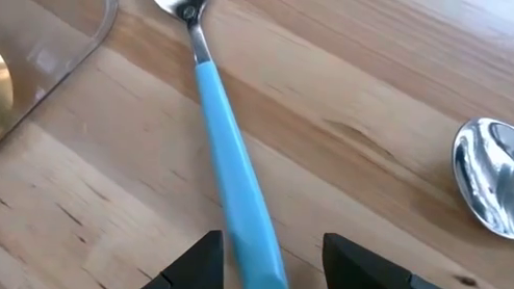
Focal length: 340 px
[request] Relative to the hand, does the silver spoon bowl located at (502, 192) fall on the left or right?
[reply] right
